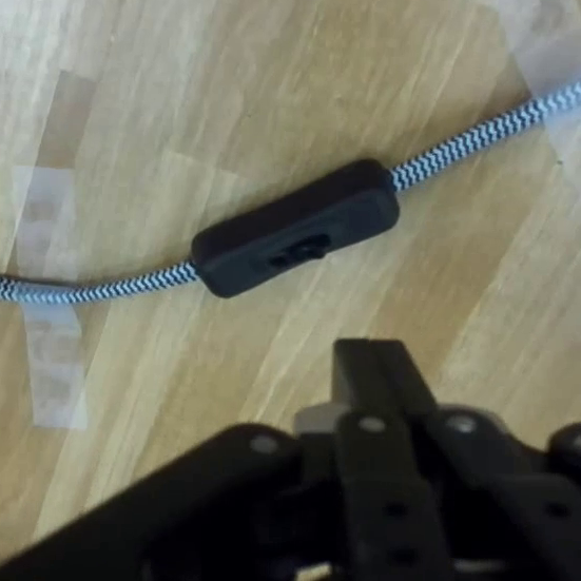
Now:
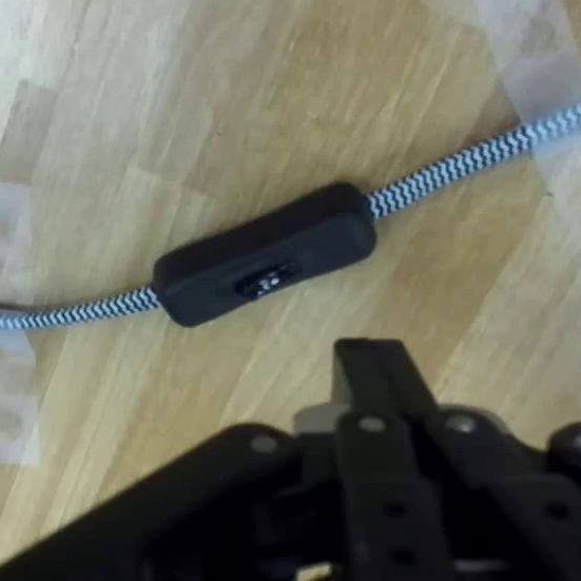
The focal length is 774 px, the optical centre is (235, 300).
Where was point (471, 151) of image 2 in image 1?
[486, 125]
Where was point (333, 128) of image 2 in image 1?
[356, 107]
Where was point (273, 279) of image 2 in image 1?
[304, 252]
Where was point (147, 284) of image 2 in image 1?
[185, 258]
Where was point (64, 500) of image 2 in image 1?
[110, 461]
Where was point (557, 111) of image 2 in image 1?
[566, 85]
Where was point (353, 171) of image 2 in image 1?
[376, 147]
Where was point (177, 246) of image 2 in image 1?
[212, 222]
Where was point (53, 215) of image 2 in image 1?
[95, 196]
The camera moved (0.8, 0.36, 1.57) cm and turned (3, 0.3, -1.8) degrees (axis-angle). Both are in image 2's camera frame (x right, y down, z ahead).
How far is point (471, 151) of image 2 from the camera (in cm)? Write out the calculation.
Same point in image 1: (486, 125)
Lens distortion: small
With the camera's turn undone = (486, 125) rotated by (-3, -0.3, 1.8) degrees = (484, 175)
Parallax in y = 175 - 151 = 24 px
Pixels from centre = 175 - 300 = -125 px
Depth = (focal length · move down - pixels from centre · move ahead) / parallax = (774 · 0.36 - (-125) · 1.57) / 24 = (278.64 - (-196.25)) / 24 = 474.89 / 24 = 19.8 cm
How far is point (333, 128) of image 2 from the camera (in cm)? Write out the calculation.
Same point in image 1: (356, 107)
Lens distortion: small
With the camera's turn undone = (356, 107) rotated by (-3, -0.3, 1.8) degrees = (356, 153)
Parallax in y = 153 - 128 = 25 px
Pixels from centre = 153 - 300 = -147 px
Depth = (focal length · move down - pixels from centre · move ahead) / parallax = (774 · 0.36 - (-147) · 1.57) / 25 = (278.64 - (-230.79)) / 25 = 509.43 / 25 = 20.4 cm
